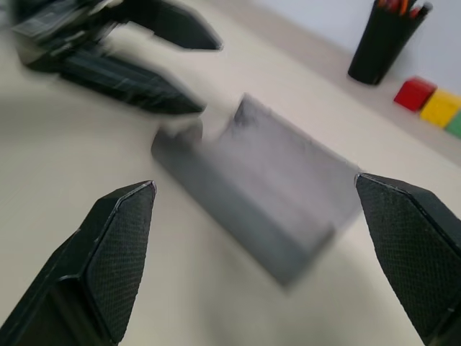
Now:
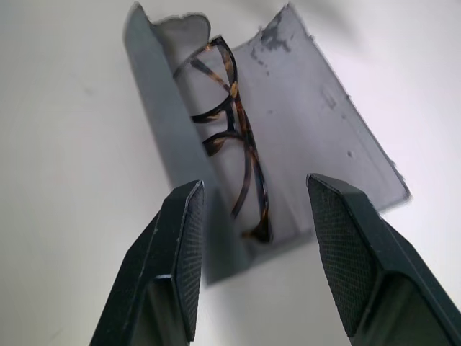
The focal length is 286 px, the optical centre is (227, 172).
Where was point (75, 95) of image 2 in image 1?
out of view
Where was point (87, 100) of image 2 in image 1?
out of view
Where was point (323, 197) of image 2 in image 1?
on the gripper
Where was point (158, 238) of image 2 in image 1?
on the gripper
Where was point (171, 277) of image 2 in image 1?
on the gripper
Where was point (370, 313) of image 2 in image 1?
on the gripper
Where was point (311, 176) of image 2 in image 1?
on the gripper
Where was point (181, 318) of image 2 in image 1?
on the gripper
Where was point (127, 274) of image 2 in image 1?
on the gripper
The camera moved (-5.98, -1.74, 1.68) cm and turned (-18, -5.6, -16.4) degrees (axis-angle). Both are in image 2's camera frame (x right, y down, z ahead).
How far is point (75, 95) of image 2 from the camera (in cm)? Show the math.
Same point in image 1: out of view, so can't triangulate
Depth ≈ 17.1 cm
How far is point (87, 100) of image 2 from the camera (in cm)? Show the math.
Same point in image 1: out of view, so can't triangulate
Depth ≈ 17.1 cm
